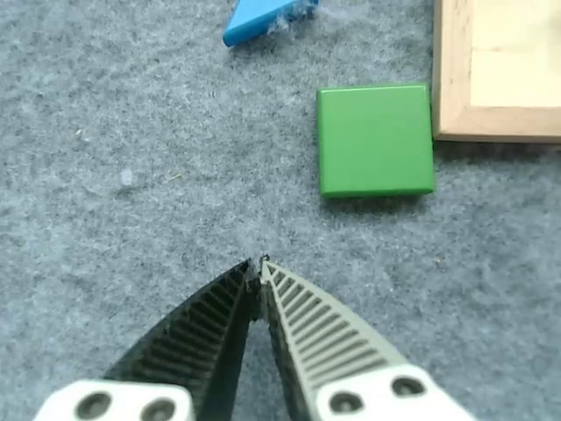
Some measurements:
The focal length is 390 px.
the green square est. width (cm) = 3.5
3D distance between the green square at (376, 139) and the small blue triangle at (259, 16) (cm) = 5.6
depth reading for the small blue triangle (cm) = 13.0
